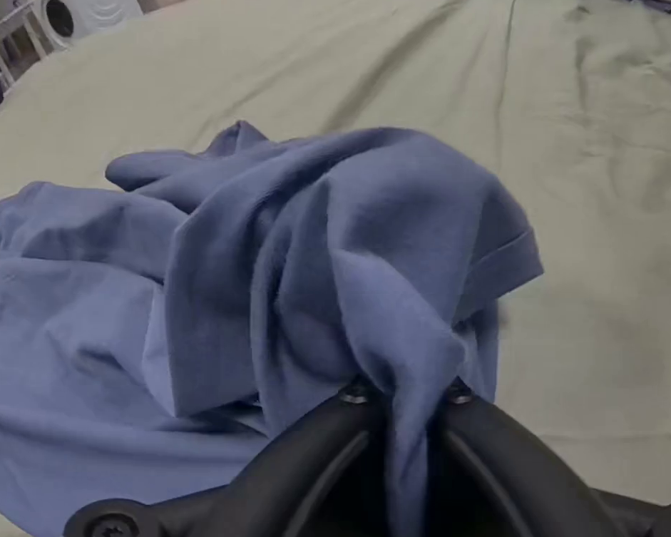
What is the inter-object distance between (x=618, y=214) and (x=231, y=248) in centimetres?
18.6

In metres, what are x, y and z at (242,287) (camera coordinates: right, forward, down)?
(-0.031, 0.136, 0.007)

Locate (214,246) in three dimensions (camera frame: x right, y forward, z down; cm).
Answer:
(-4.0, 13.2, -0.6)

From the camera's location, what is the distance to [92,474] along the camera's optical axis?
6.27 inches

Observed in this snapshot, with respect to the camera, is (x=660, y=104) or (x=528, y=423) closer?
(x=528, y=423)

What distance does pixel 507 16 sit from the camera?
34.1 centimetres

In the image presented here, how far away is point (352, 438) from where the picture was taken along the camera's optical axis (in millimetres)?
83

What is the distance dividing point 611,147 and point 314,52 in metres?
0.309

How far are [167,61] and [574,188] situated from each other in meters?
0.558

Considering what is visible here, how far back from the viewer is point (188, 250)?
5.18 inches

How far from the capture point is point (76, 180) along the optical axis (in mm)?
362

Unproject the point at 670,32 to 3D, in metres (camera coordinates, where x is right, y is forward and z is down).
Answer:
(0.327, 0.255, -0.225)

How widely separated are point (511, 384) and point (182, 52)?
1.955 feet

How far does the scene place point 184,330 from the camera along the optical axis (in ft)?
0.453

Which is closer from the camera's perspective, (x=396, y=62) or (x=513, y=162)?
(x=513, y=162)

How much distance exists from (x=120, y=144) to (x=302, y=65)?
0.208 meters

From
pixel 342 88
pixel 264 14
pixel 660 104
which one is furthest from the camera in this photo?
pixel 264 14

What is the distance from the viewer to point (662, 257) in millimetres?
153

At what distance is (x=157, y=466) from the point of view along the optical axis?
15.7 centimetres

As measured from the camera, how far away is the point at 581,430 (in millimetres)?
130

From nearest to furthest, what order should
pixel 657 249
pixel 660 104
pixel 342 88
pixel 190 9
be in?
1. pixel 657 249
2. pixel 660 104
3. pixel 342 88
4. pixel 190 9

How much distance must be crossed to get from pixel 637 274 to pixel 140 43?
0.835 m

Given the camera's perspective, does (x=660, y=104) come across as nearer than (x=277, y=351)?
No
